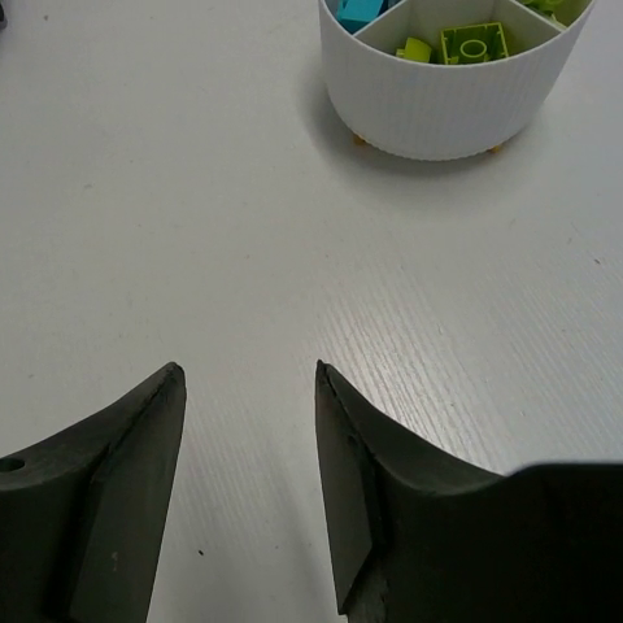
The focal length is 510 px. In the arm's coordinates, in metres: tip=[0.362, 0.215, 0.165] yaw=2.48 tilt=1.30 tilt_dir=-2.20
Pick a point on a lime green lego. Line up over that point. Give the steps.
Lime green lego: at (470, 44)
Spot straight below the gripper: (288, 454)
Error right in the picture ≈ 0.107 m
Error up in the picture ≈ 0.198 m
Picture right, in the arm's axes = (cos(yaw), sin(yaw)) = (cos(2.48), sin(2.48)) = (-0.789, 0.614)
Picture up, in the arm's axes = (-sin(yaw), cos(yaw)) = (-0.614, -0.789)
Move = error right × picture right + error up × picture up = 0.107 × (-0.789, 0.614) + 0.198 × (-0.614, -0.789) = (-0.206, -0.091) m
Goal = tip + move = (0.362, 0.215) + (-0.206, -0.091) = (0.156, 0.124) m
Distance to move = √((-0.206)² + (-0.091)²) = 0.225 m
Lined up before the move (within 0.02 m)? 0.225 ≥ 0.02, so no
